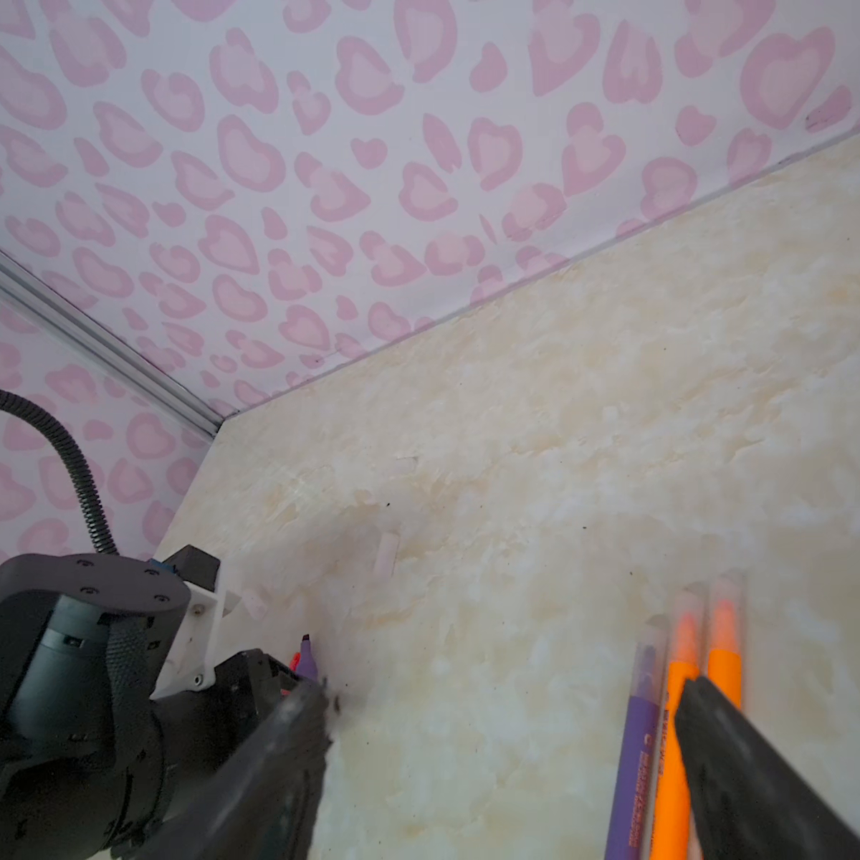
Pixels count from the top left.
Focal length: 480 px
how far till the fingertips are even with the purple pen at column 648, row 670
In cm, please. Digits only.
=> 11.8
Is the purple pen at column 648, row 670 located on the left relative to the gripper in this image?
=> no
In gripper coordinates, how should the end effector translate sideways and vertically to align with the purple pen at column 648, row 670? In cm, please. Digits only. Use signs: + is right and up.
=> 8.4, -14.0
